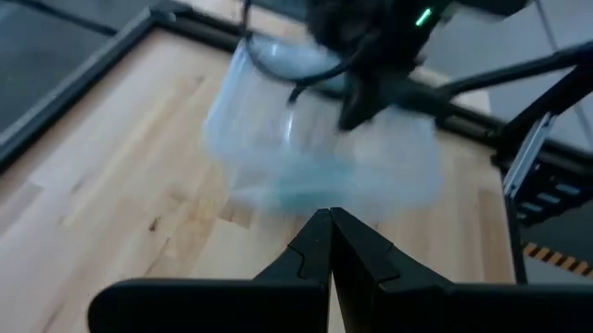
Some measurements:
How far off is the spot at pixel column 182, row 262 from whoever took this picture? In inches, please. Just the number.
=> 14.6
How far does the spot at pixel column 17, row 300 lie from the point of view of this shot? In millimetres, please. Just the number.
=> 318
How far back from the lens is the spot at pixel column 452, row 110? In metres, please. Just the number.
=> 0.621
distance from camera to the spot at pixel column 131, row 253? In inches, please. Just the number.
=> 14.4
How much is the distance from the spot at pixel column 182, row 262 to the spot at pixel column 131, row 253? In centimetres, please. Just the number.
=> 6.2
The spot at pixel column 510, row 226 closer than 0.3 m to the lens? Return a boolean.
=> False
